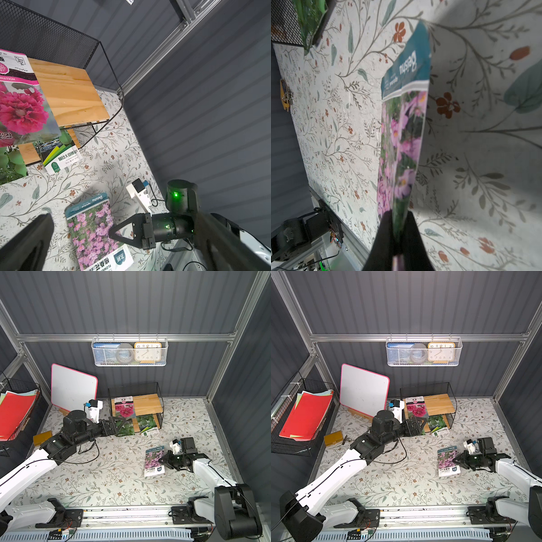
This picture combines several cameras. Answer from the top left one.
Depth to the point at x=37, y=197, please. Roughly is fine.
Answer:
About 13 in.
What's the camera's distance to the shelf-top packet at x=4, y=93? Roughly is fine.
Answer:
About 9 in.
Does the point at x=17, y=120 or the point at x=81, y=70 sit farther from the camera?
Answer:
The point at x=81, y=70.
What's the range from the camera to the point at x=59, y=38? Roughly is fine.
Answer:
About 12 in.
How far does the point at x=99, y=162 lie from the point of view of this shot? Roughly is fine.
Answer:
About 20 in.
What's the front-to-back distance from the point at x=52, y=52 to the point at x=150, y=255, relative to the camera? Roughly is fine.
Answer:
About 7 in.
